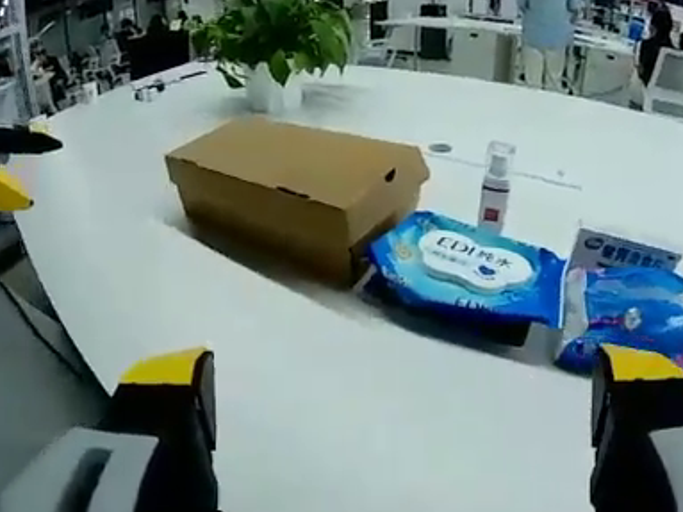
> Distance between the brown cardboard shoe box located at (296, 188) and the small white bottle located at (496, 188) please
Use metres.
Estimated: 0.194 metres.
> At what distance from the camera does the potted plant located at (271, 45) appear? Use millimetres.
698 millimetres or so.
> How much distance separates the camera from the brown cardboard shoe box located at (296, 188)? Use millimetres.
It's 352 millimetres away.
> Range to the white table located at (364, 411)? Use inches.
That's 10.6 inches.
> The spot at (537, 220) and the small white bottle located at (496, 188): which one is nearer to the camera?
The nearer one is the small white bottle located at (496, 188).
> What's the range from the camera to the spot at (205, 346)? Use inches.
The camera is 12.9 inches from the spot at (205, 346).
